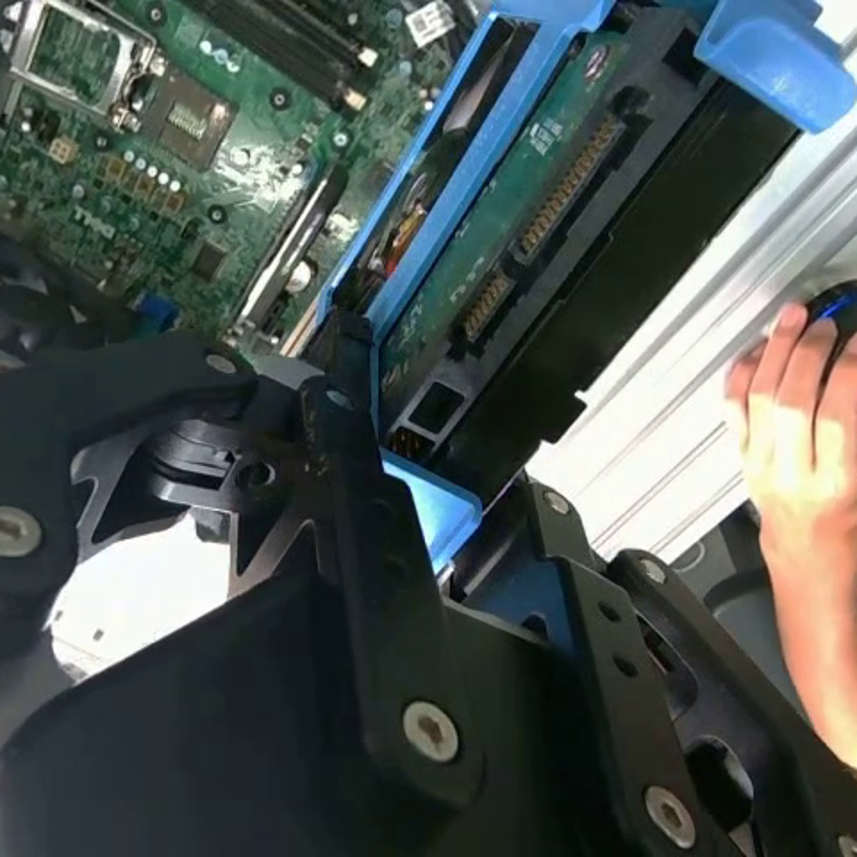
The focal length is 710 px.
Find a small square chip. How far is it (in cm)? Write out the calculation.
Location: (186, 116)
Endpoints: (154, 96), (220, 140)
Apparent size = sqrt((220 - 154)**2 + (140 - 96)**2) = 79 px
True size ~ 4.1 cm
Depth = focal length * true size / apparent size = 710 * 4.1 / 79 = 36.8 cm
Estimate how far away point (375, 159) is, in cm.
39.2
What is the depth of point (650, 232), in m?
0.108
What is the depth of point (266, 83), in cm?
37.8
